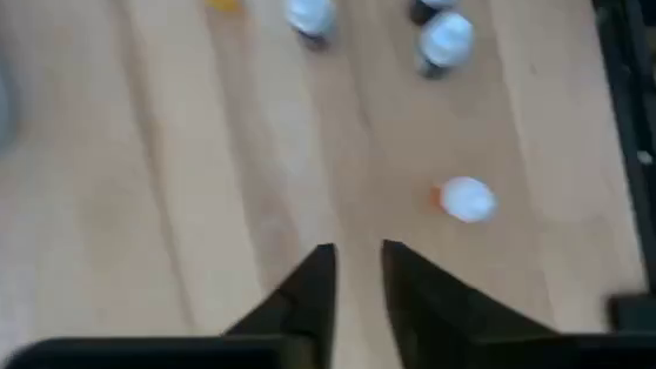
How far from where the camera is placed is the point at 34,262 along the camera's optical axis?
0.700ft

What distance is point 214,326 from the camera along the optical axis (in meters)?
0.21

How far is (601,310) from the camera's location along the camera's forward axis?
18.7 centimetres

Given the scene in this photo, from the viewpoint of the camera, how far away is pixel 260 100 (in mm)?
196

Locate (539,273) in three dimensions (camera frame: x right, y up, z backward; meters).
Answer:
(0.104, -0.044, -0.189)

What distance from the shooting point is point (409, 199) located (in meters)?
0.19

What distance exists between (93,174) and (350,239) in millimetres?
146

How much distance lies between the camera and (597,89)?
18.1cm

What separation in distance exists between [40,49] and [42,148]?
54mm

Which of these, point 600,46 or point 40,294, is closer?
point 600,46

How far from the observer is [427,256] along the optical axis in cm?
19.3

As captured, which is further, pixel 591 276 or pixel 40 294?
pixel 40 294

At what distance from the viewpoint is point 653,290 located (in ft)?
0.61

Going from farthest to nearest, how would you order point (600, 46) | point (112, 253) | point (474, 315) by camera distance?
point (112, 253) > point (600, 46) > point (474, 315)

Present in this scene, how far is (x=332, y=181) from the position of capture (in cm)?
19.5

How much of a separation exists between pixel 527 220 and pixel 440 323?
14.6 cm

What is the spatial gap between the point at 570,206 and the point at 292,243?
5.46 inches

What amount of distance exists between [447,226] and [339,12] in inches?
4.71

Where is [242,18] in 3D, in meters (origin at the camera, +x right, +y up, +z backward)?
(-0.044, 0.085, -0.194)

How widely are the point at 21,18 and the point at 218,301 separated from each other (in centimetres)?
19.0

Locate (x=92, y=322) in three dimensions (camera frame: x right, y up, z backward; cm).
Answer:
(-13.4, -7.9, -21.2)

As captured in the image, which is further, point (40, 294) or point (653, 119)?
point (40, 294)

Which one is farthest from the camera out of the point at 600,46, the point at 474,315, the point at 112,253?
the point at 112,253
